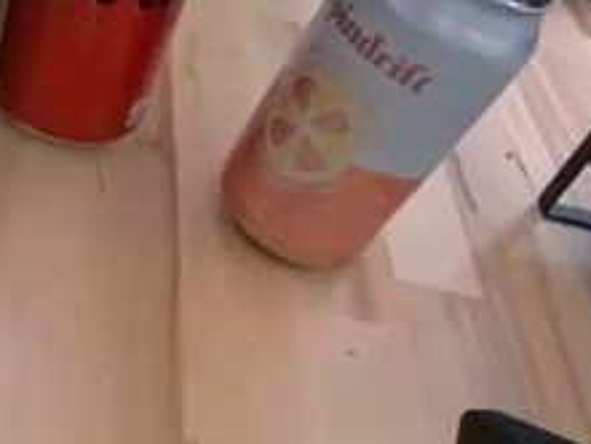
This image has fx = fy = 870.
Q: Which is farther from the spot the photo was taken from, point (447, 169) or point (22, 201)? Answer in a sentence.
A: Point (447, 169) sits farther back.
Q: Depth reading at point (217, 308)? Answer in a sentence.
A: The depth is 316 millimeters.
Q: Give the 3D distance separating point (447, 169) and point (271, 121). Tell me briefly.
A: Approximately 154 millimeters.
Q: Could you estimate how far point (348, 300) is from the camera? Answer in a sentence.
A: That's 349 millimeters.
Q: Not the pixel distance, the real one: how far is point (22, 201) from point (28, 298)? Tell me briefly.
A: About 46 millimeters, straight-line.
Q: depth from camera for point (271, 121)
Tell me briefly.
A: Around 312 millimeters.
